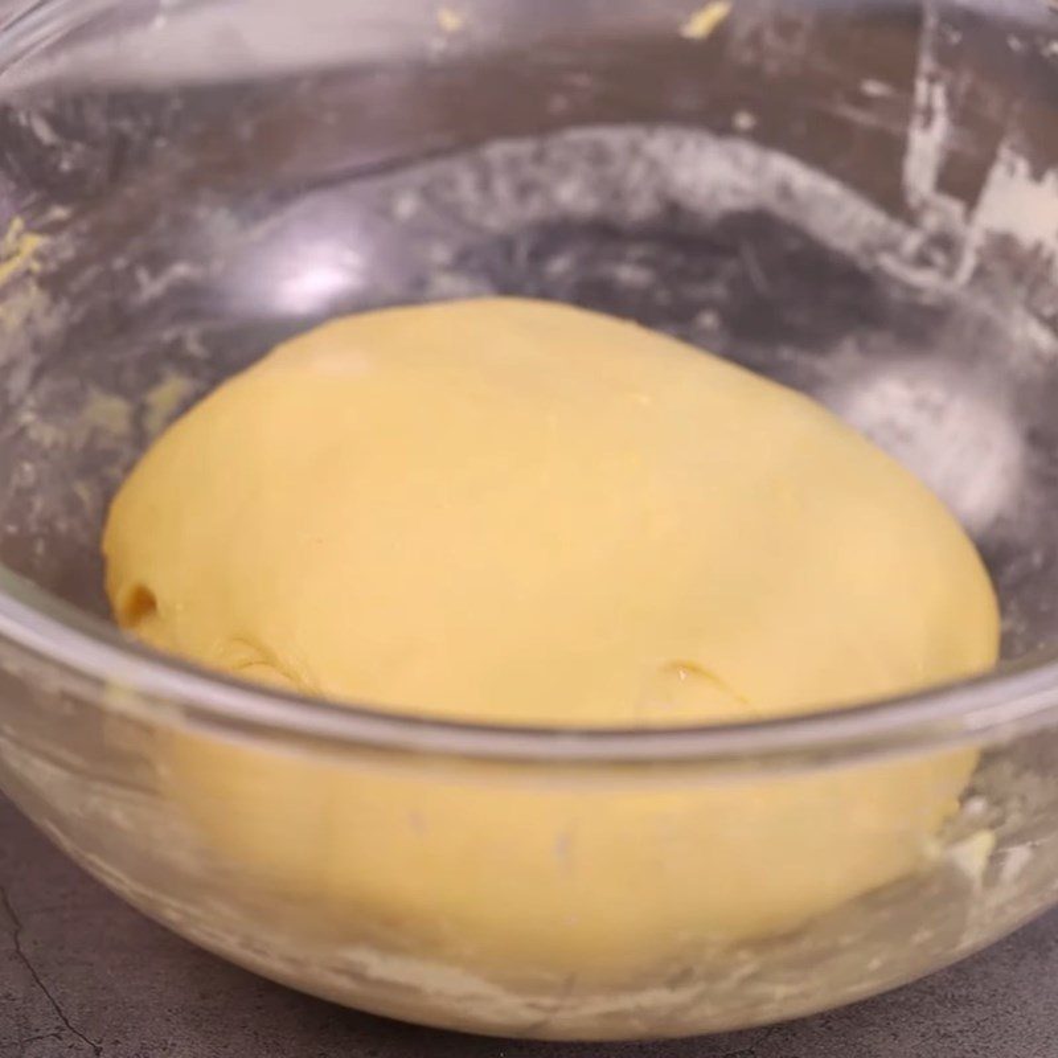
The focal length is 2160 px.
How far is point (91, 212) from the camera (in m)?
0.483
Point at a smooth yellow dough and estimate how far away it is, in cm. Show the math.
Location: (548, 616)
Endpoints: (111, 530), (971, 755)
Size in pixels = √((971 − 111)² + (755 − 530)²) = 889 px
Real size ≈ 16.5 cm
Distance from the camera = focal length × real size ÷ size in pixels = 2160 × 16.5 ÷ 889 = 40.1 cm
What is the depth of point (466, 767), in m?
0.305
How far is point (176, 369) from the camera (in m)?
0.498
